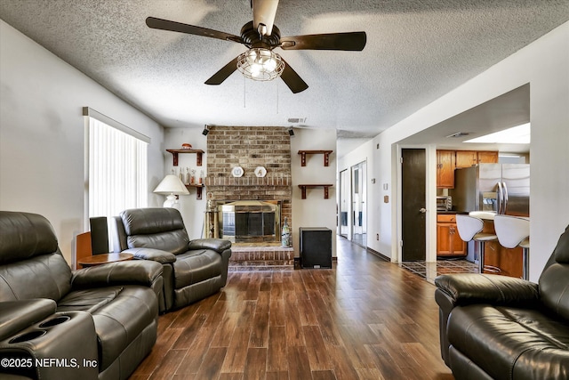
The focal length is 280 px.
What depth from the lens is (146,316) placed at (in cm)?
181

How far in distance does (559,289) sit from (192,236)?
15.1 feet

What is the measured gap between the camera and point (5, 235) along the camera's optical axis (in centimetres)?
165

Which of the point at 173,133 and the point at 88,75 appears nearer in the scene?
the point at 88,75

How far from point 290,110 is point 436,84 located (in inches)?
72.4

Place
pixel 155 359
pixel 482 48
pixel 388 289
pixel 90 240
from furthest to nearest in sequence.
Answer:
pixel 388 289, pixel 90 240, pixel 482 48, pixel 155 359

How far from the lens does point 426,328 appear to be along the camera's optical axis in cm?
235

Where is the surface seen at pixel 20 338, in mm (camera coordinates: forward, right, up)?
(1076, -1020, -573)

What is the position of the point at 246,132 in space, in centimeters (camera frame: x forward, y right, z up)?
(488, -66, 101)

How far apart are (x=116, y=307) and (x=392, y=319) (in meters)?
2.21

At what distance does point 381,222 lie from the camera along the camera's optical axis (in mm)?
5215

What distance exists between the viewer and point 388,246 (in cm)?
486

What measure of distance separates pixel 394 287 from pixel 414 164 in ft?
7.66

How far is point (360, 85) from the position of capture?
3.08 m

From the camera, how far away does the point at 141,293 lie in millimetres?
1911

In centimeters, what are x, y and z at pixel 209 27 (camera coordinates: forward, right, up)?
(205, -55, 120)

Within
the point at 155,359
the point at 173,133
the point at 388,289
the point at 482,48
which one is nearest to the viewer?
the point at 155,359

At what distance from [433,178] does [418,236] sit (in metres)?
1.03

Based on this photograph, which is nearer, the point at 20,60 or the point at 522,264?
the point at 20,60

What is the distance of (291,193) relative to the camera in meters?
4.91

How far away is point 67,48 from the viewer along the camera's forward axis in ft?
7.63

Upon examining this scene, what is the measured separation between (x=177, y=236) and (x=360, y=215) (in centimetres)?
438

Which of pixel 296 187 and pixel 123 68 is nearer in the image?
pixel 123 68
